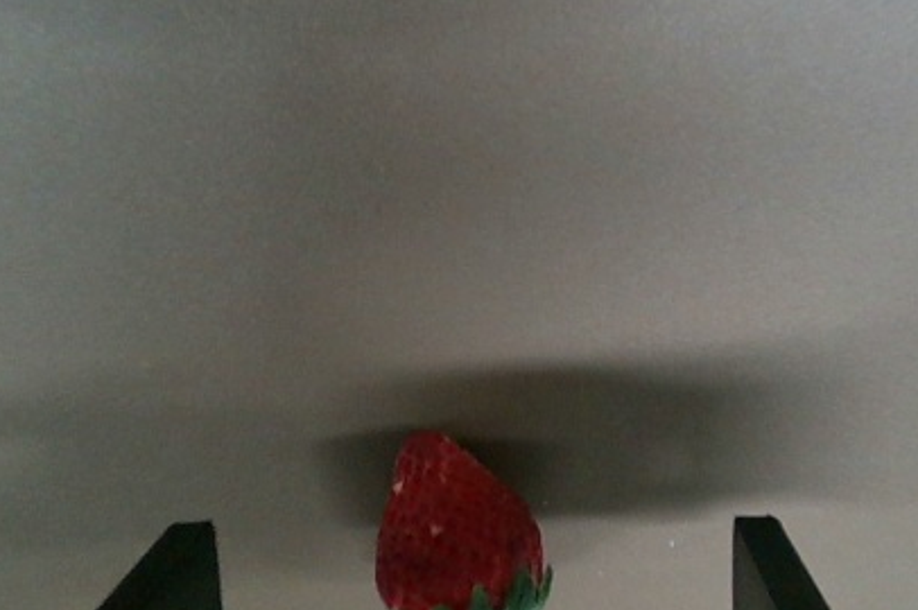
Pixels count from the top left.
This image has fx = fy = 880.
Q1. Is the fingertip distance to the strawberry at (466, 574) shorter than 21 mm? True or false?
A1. True

